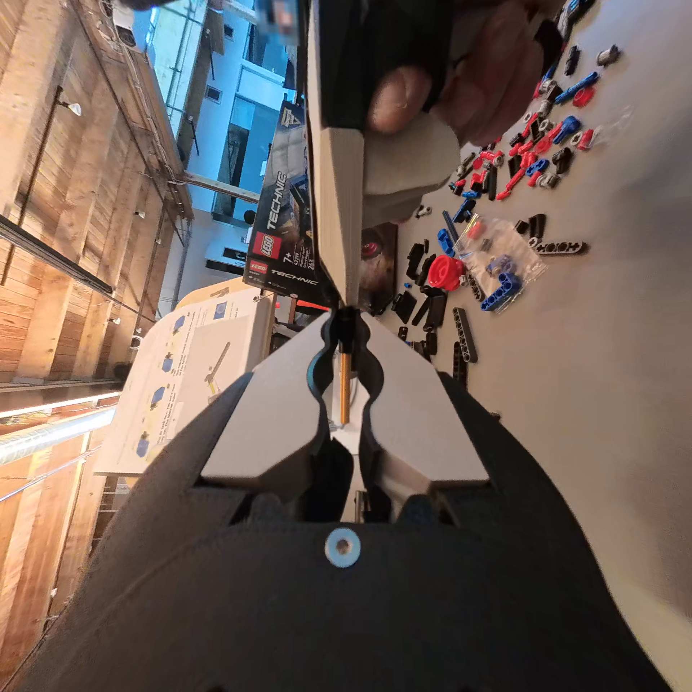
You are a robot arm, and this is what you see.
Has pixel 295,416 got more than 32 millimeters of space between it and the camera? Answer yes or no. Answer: Yes.
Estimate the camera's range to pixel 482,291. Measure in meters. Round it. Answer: About 0.24 meters.
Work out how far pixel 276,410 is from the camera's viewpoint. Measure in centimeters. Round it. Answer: About 8 centimeters.
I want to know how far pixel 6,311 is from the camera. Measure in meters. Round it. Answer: About 3.24 meters.
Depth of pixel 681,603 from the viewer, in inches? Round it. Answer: About 5 inches.
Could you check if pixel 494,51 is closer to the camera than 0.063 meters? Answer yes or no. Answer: No.
